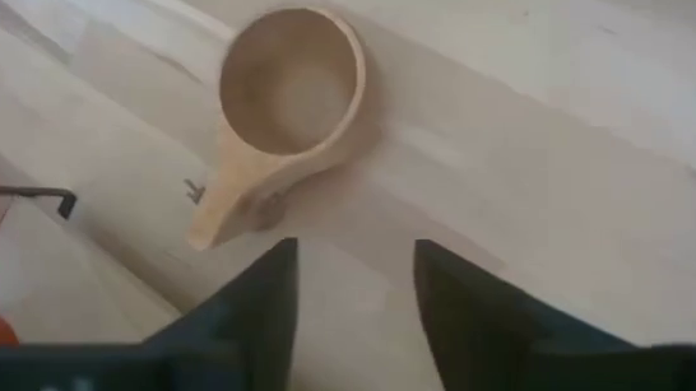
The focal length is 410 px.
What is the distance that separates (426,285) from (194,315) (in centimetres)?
5.4

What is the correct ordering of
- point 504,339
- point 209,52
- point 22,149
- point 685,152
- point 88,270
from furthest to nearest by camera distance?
1. point 22,149
2. point 209,52
3. point 88,270
4. point 685,152
5. point 504,339

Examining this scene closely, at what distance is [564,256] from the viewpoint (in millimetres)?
249

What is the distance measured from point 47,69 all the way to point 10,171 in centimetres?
9.5

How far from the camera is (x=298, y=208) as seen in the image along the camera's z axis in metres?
0.285

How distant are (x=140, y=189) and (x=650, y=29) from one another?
0.352m

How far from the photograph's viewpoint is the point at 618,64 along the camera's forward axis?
24.7 centimetres

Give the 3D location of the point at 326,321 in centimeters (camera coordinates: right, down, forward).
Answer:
(-1.5, 8.4, 27.7)

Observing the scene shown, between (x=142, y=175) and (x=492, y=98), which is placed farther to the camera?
(x=142, y=175)

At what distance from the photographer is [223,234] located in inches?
9.59

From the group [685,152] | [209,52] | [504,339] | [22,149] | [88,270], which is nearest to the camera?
[504,339]

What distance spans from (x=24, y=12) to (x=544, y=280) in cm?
46.5

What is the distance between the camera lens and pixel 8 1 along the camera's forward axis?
1.147ft

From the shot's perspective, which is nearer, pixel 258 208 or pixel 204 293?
pixel 258 208

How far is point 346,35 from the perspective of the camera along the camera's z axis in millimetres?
217

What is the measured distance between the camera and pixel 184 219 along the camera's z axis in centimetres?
30.3

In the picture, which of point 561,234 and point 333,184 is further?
point 333,184

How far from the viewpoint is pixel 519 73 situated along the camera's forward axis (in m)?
0.258

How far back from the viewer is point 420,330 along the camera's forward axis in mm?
264

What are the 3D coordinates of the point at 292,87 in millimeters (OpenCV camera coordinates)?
(-39, -76, 288)

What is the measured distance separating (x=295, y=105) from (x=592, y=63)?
0.185 meters

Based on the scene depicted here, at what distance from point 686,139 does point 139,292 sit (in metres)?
0.336

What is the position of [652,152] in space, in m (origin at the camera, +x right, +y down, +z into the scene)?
(0.171, -0.025, 0.242)
